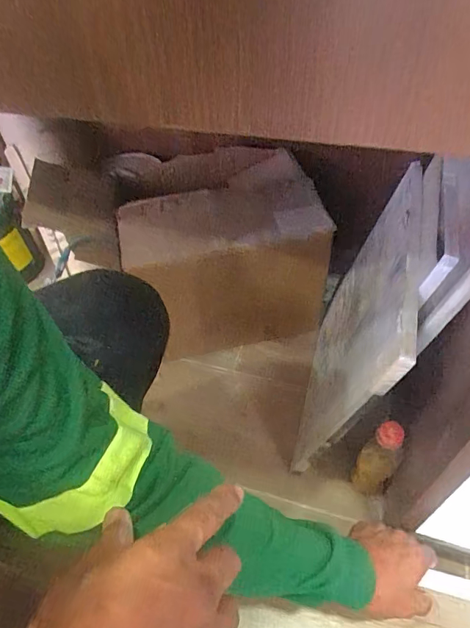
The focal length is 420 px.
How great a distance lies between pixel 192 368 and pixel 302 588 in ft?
1.51

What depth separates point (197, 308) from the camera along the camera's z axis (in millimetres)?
741

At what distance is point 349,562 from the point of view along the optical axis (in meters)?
0.42

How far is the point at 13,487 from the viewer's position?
0.28 m

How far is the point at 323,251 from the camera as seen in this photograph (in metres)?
0.70

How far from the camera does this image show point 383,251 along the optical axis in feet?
1.85

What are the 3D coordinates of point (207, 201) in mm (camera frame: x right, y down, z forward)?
(-49, -200, 753)

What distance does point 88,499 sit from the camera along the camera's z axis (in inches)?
11.70

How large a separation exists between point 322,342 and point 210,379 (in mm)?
217

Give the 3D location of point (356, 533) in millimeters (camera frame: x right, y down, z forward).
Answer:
(143, 258, 500)

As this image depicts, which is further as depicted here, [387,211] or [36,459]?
[387,211]

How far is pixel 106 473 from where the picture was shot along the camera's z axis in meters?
0.30

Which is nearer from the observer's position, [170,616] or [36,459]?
[170,616]

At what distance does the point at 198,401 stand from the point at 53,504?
0.47 m

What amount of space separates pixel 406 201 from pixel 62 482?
503 mm

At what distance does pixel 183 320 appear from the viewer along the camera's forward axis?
749mm

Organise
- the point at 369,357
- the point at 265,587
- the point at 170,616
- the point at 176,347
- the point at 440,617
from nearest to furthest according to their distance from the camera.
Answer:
the point at 170,616, the point at 265,587, the point at 369,357, the point at 440,617, the point at 176,347

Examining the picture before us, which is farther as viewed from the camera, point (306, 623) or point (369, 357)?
point (306, 623)

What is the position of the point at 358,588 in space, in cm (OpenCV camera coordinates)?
(12.3, 27.2, 42.0)

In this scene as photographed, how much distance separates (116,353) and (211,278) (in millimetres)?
229

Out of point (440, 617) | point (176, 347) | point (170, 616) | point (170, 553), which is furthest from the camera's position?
point (176, 347)

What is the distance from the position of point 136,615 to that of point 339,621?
1.613ft

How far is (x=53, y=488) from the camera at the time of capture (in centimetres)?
28.0
